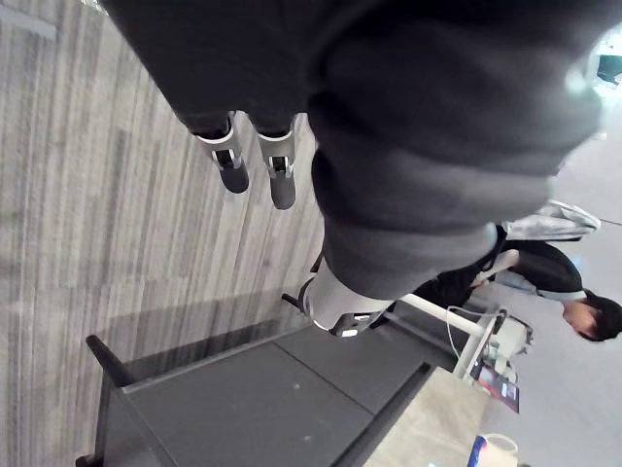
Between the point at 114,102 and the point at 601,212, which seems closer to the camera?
the point at 114,102

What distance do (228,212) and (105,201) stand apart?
12.51 inches

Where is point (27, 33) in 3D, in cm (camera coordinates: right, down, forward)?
(-45.2, -32.2, 44.5)

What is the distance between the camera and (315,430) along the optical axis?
1.760 feet

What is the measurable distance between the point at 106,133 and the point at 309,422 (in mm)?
677

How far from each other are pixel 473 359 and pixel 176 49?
1.620 meters

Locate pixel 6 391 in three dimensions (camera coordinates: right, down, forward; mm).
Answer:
(-649, 309, 598)

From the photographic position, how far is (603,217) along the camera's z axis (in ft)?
5.300

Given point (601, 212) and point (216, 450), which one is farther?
point (601, 212)

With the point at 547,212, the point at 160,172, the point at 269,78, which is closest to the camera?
the point at 269,78

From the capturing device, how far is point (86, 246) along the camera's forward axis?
0.628 metres

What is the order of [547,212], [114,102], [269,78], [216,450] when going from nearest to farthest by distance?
[269,78] → [216,450] → [114,102] → [547,212]

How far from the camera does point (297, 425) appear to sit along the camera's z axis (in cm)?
53.5

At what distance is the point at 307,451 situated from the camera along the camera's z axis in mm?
492

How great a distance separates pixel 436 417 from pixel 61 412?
887 millimetres

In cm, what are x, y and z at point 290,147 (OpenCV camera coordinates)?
(-1.3, -4.2, 13.2)

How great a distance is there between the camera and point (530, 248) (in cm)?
144.3

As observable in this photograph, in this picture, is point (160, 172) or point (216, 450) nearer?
point (216, 450)

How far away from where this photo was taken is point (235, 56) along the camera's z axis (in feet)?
0.223

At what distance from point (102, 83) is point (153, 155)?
156 millimetres

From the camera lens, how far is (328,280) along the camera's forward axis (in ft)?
0.308

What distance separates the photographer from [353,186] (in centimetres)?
6.2
